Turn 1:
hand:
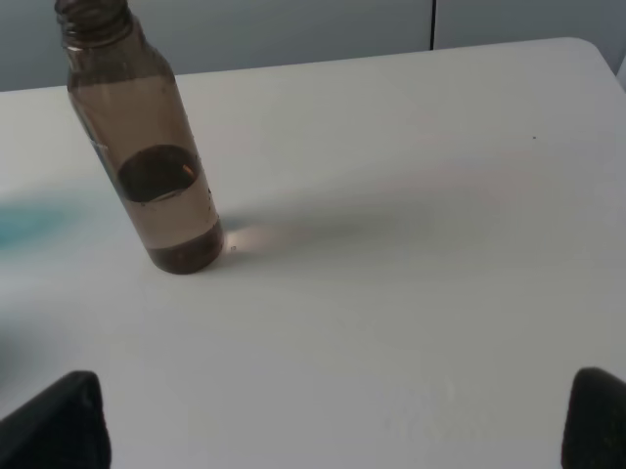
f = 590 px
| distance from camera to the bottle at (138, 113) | 37.0 cm. |
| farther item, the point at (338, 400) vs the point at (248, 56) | The point at (248, 56). |
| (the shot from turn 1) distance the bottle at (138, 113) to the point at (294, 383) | 19.6 cm. |
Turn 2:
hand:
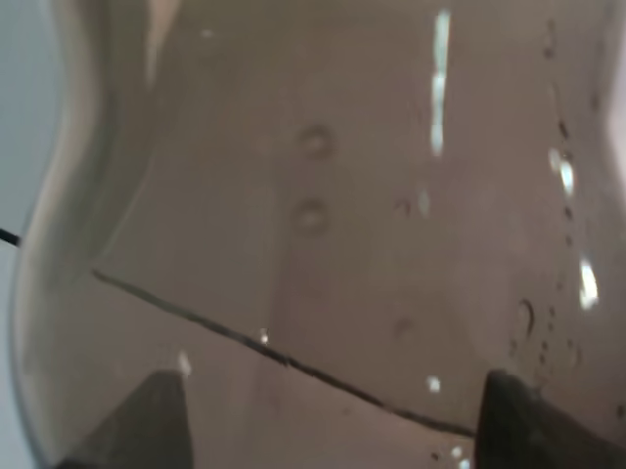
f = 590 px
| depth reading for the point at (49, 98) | 36.5 cm. |
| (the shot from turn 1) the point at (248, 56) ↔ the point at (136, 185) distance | 45.4 cm. |
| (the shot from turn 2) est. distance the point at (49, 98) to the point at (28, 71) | 2.2 cm. |
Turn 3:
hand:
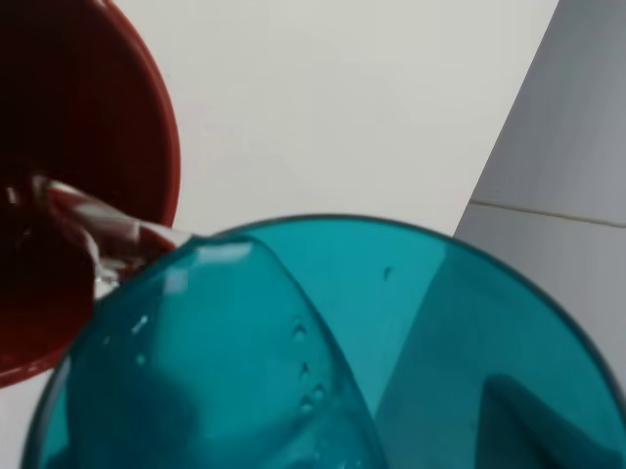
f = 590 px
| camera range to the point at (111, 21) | 13.3 cm. |
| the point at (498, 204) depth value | 61.4 cm. |
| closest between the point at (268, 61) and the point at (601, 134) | The point at (268, 61). |
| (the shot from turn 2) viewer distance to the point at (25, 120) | 36.4 cm. |
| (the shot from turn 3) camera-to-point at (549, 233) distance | 57.4 cm. |
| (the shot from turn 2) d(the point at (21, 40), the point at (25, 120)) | 5.1 cm. |
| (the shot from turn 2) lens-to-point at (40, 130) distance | 36.5 cm. |
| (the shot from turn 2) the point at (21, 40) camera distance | 36.9 cm. |
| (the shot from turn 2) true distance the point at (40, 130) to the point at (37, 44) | 5.3 cm. |
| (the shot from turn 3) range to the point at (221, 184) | 26.6 cm. |
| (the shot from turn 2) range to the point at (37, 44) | 36.7 cm. |
